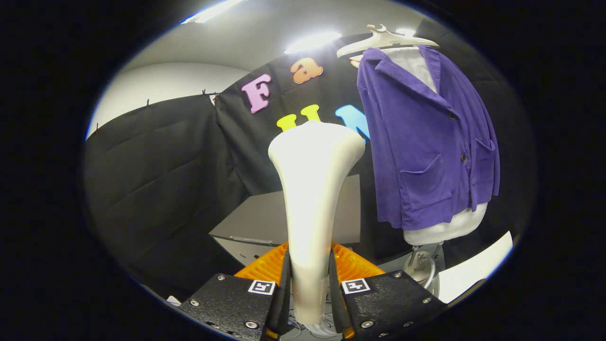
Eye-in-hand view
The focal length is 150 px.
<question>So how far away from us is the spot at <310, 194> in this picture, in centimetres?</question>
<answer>I'd estimate 11.7 centimeters.</answer>
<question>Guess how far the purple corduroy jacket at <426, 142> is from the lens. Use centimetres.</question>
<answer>That's 29.1 centimeters.</answer>
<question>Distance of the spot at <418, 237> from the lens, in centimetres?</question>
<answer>It's about 36.4 centimeters away.</answer>
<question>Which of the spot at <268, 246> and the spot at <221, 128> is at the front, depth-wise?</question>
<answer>Closer: the spot at <268, 246></answer>
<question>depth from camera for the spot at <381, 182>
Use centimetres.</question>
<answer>The camera is 42.1 centimeters from the spot at <381, 182>.</answer>
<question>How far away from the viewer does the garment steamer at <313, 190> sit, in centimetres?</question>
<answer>11.7 centimeters or so.</answer>
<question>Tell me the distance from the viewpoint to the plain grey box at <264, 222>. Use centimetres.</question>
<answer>The camera is 44.8 centimeters from the plain grey box at <264, 222>.</answer>
